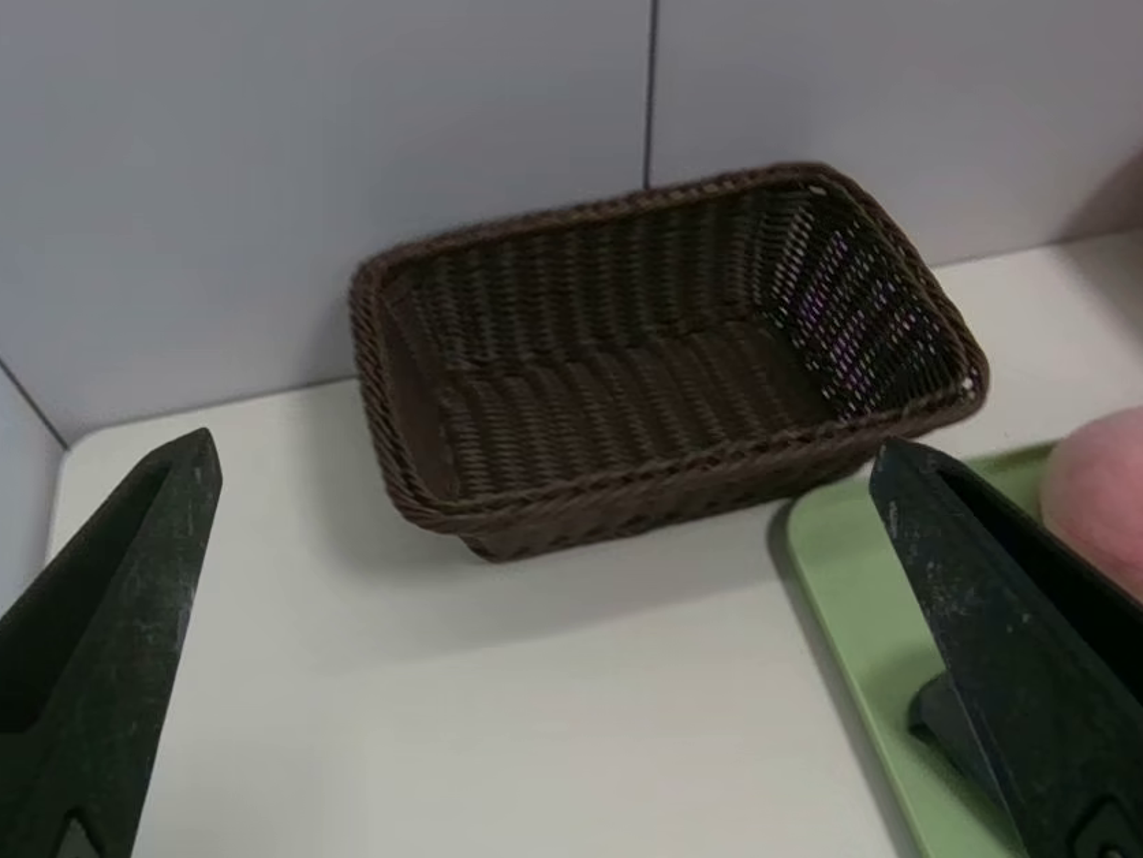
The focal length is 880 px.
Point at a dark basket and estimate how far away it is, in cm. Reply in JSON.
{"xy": [660, 361], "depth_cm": 56.0}
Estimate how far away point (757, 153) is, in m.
0.511
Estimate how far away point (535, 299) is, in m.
0.536
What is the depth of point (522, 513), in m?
0.396
